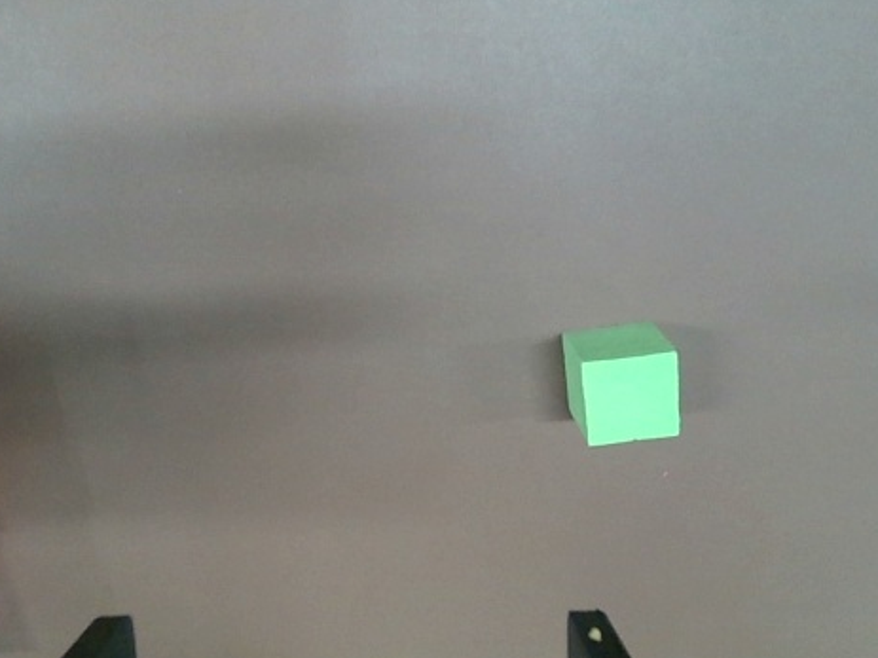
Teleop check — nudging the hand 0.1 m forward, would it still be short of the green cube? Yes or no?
Yes.
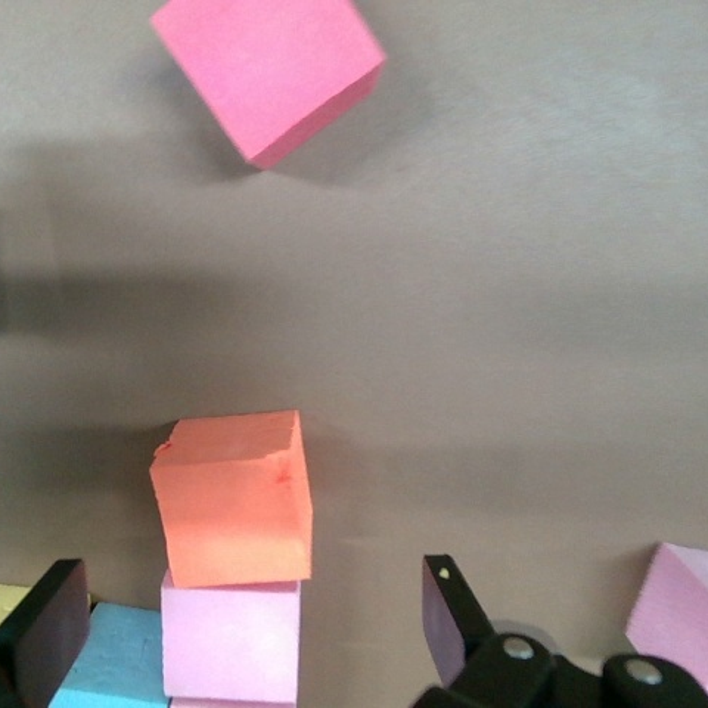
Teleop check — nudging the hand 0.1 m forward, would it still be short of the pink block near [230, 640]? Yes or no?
No.
